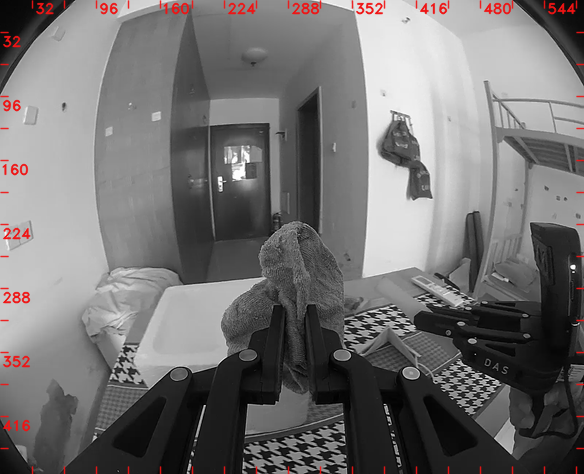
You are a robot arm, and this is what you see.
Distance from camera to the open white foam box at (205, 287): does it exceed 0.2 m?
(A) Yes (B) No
A
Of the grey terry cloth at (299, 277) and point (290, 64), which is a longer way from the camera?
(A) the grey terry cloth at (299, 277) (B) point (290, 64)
B
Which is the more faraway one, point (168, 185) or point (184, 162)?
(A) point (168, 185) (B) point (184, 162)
B
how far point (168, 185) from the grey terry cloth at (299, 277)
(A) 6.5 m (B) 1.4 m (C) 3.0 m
B
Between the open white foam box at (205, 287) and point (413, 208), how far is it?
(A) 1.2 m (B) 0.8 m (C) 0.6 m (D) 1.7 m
D
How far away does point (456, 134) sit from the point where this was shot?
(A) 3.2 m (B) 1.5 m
B
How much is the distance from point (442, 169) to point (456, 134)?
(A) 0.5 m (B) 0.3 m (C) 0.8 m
A
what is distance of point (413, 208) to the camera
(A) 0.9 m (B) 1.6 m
B
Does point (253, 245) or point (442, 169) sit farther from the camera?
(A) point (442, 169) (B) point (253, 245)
B
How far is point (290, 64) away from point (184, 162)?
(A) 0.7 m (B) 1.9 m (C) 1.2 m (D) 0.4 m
B
